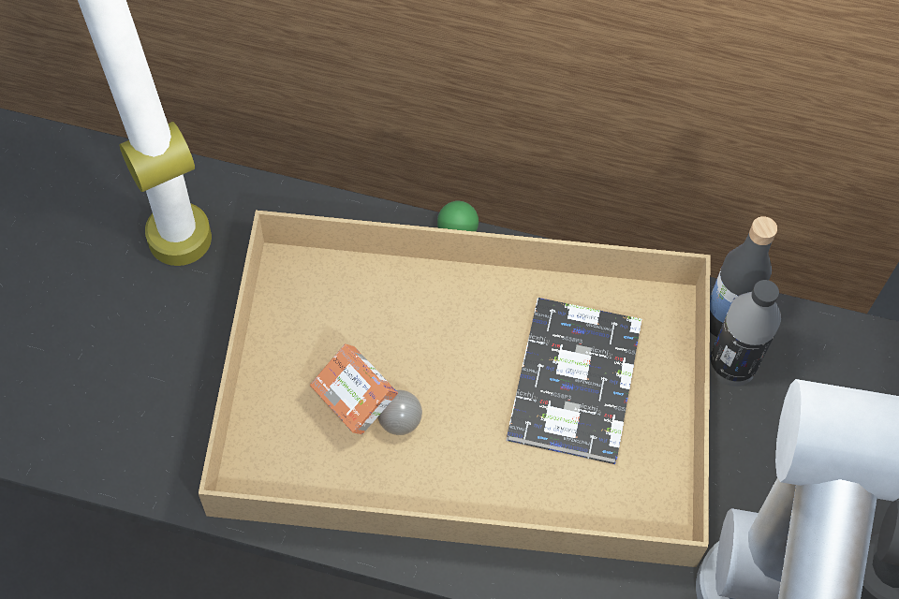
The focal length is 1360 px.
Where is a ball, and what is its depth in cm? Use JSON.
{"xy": [402, 414], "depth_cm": 168.1}
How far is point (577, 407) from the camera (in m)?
1.731
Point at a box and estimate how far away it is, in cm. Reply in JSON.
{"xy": [353, 388], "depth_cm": 168.1}
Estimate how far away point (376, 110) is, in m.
2.344
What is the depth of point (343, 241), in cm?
183.6
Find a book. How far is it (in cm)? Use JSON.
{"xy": [575, 381], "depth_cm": 174.9}
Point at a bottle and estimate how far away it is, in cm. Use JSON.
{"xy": [742, 270], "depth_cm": 167.5}
